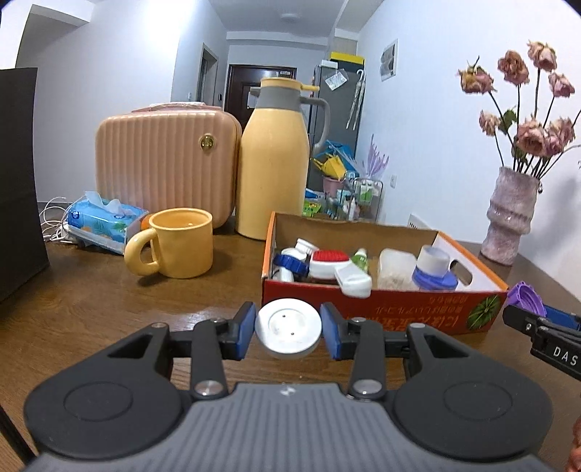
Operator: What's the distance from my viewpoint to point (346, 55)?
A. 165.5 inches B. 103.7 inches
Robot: B
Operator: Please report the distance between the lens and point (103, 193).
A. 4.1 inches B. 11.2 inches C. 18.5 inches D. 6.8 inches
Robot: C
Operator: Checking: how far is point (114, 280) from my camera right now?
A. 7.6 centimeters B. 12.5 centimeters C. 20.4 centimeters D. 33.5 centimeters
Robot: D
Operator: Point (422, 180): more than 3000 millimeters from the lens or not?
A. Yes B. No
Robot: B
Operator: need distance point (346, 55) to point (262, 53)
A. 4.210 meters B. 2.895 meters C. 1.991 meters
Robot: C
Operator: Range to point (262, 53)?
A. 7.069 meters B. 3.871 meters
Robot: B
